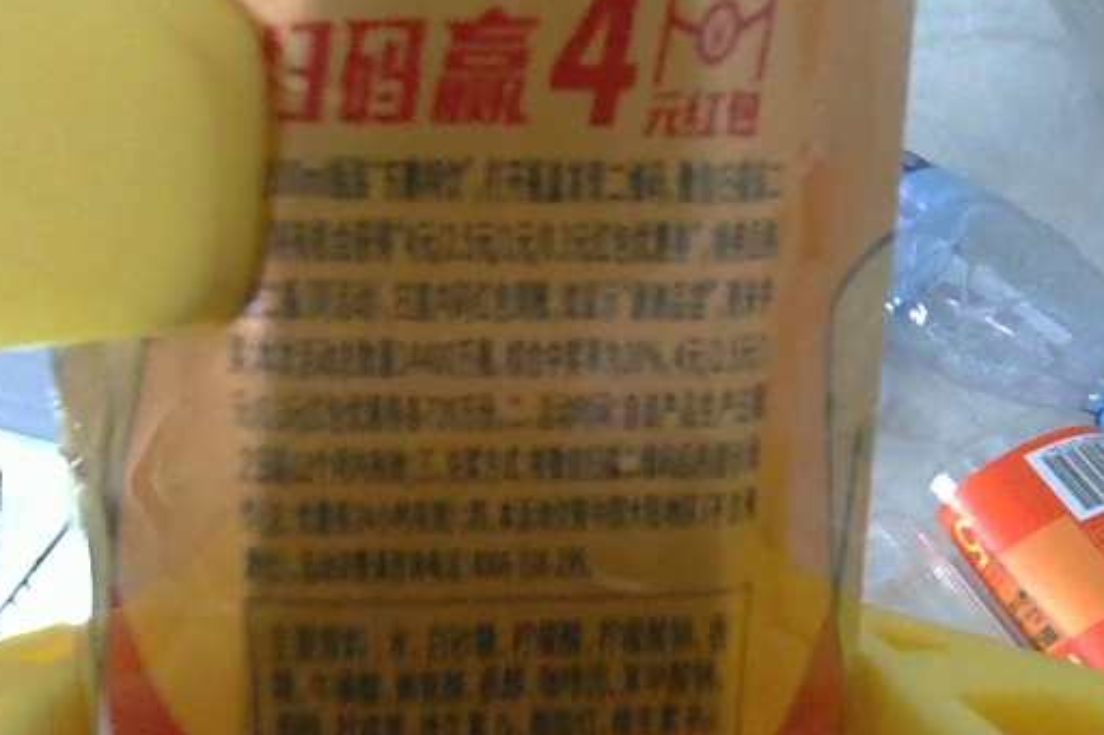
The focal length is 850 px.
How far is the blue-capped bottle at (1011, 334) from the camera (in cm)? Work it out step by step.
Physical span ≈ 6.6 cm
Endpoints: (982, 391), (1064, 237)
Apparent span = √((1064 − 982)² + (391 − 237)²) = 174 px
Distance from the camera = focal length × physical span ÷ apparent span = 850 × 6.6 ÷ 174 = 32.2 cm
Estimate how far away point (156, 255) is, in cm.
5.4
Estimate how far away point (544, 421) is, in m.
0.062
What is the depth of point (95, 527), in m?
0.067
